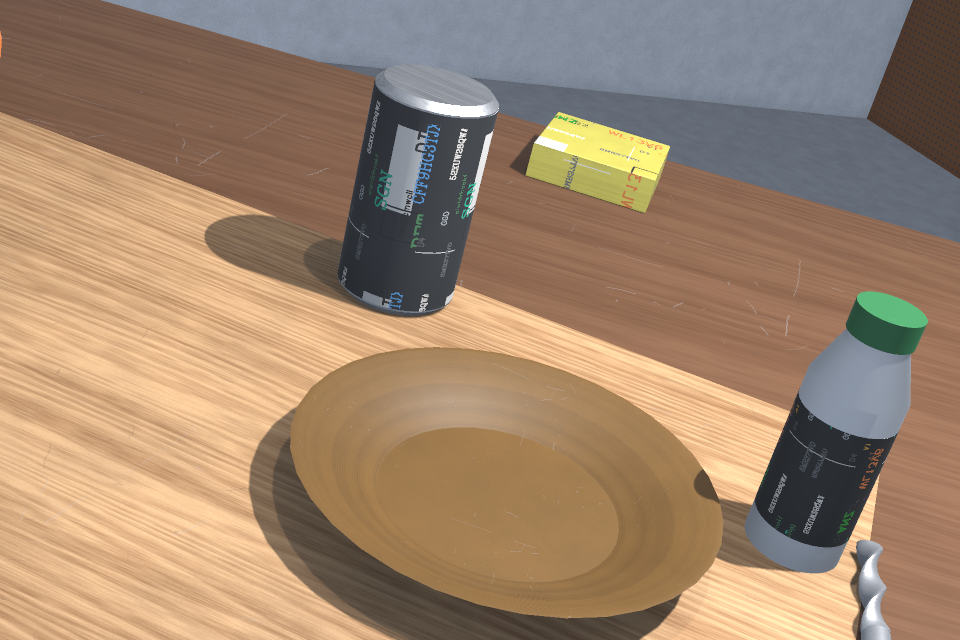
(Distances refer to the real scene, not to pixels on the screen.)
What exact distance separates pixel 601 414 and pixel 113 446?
0.226 metres

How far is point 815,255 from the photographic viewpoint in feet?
2.966

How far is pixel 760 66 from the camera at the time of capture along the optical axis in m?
4.590

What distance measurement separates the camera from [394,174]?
2.101 ft

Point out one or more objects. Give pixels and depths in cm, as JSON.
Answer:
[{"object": "bottle", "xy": [837, 436], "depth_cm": 52.5}]

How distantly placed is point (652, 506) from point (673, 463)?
2.8 cm

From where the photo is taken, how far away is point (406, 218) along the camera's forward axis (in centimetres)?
64.9

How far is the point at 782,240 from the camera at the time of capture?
915mm

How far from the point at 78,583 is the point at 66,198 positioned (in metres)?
0.322

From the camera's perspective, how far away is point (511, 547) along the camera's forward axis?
0.518 m

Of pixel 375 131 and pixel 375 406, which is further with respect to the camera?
pixel 375 131

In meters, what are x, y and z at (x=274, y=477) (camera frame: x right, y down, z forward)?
(-0.087, 0.067, 0.530)

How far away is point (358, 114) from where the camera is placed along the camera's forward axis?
945 millimetres

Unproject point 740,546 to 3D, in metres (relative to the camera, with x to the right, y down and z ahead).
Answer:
(0.117, 0.102, 0.563)

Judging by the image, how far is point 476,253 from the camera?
2.544 ft

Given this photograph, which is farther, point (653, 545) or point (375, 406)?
point (375, 406)

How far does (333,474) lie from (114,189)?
0.993 ft

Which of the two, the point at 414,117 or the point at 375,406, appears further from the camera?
the point at 414,117
